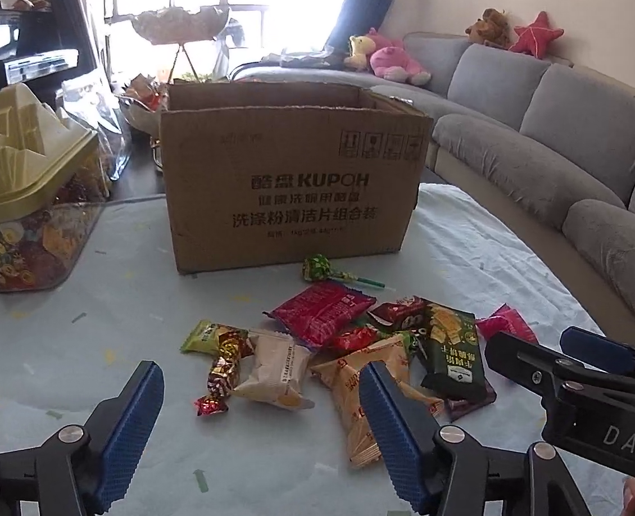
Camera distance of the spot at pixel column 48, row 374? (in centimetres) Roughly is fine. 18
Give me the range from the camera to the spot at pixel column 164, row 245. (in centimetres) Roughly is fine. 33
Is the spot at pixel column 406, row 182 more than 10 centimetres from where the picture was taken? Yes
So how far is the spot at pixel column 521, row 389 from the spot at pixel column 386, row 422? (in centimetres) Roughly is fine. 21
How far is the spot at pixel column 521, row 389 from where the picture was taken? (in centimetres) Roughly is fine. 23
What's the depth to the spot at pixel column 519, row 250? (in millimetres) 420
